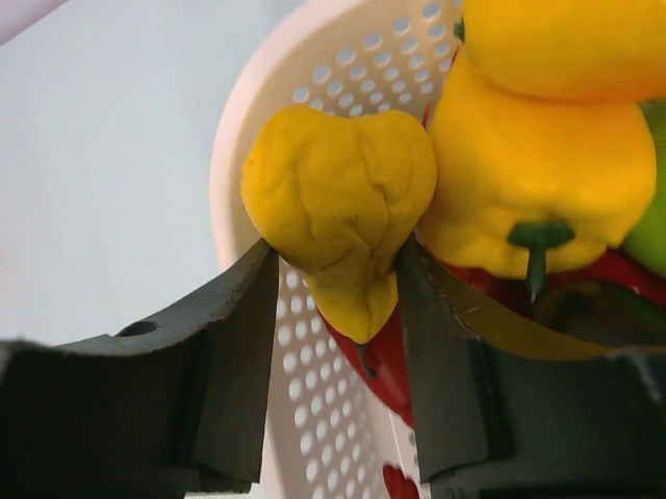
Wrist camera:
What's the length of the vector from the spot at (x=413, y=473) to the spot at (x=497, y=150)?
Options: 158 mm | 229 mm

158 mm

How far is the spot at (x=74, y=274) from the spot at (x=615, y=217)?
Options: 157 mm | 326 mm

326 mm

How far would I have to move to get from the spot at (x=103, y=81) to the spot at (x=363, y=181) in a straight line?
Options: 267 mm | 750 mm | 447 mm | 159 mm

267 mm

